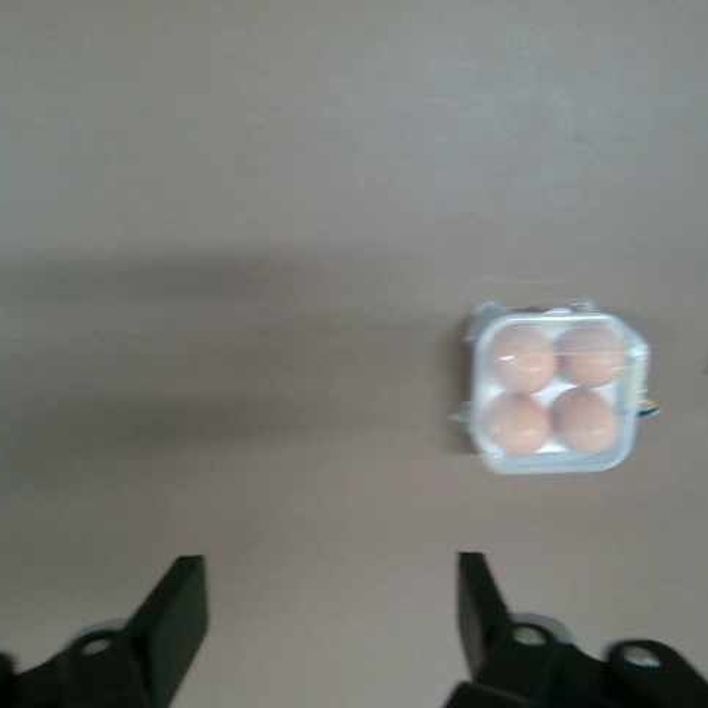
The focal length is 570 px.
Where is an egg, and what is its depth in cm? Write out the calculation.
Position in the image: (586, 421)
Opposite edges: (558, 397), (609, 448)
Apparent size = √((609 - 558)² + (448 - 397)²) = 72 px
Physical size ≈ 4.5 cm
Distance = focal length × physical size / apparent size = 570 × 4.5 / 72 = 35.6 cm
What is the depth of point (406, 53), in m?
0.345
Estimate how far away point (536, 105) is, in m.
0.359
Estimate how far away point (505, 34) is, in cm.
34.6
